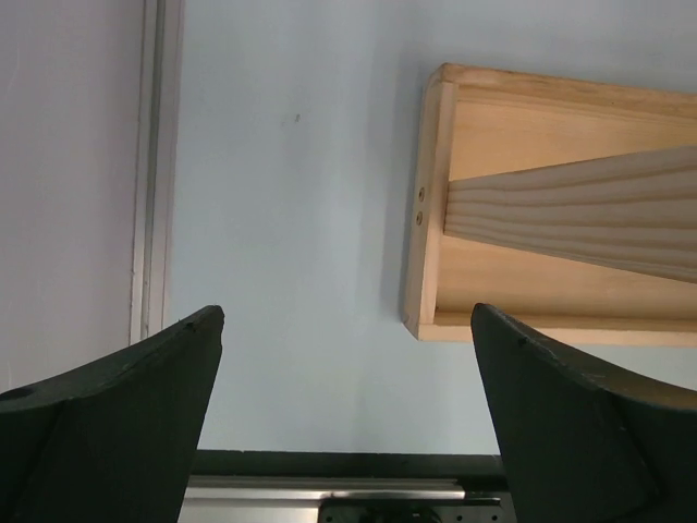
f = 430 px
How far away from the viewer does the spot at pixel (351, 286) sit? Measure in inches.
16.4 in from the camera.

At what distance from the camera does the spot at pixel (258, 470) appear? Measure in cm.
Around 43.0 cm.

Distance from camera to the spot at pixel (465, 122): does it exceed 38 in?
no

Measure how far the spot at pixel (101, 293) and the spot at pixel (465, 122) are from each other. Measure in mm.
Close to 365 mm.

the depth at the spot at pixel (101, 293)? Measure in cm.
Maybe 36.4 cm.

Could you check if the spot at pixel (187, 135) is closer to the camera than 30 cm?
no

